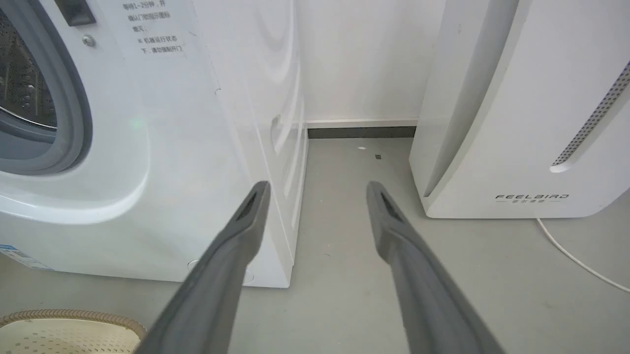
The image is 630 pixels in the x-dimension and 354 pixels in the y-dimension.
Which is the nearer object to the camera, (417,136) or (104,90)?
(104,90)

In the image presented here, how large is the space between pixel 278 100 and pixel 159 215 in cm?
23.2

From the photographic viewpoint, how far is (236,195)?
26.8 cm

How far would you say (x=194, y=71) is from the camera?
6.76 inches

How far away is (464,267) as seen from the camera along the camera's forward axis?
495 mm

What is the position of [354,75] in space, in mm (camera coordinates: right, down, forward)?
(115, -283, 677)

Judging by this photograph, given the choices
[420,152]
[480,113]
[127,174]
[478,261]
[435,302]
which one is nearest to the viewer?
[435,302]

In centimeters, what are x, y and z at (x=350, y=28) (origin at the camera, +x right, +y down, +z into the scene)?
(9.2, -36.8, 59.7)

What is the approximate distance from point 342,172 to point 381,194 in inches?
24.40

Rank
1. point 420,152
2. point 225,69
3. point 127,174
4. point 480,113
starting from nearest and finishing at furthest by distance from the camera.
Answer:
point 225,69
point 127,174
point 480,113
point 420,152

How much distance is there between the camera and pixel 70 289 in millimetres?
510

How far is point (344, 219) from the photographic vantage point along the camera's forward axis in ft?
1.968

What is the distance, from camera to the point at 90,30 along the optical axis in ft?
0.570

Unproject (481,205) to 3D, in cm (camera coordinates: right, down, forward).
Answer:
(36.0, 6.2, 51.1)

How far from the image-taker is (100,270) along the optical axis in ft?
1.567

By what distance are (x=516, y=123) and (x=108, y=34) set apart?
0.496 meters

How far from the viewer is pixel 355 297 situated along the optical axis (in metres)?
0.470

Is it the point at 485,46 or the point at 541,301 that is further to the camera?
the point at 541,301

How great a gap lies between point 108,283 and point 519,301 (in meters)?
0.838

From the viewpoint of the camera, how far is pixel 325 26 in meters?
0.599

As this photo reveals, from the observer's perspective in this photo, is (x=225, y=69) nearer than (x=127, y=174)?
Yes

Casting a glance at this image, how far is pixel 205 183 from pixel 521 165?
50.9 cm

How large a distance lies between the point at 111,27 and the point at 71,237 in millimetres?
389
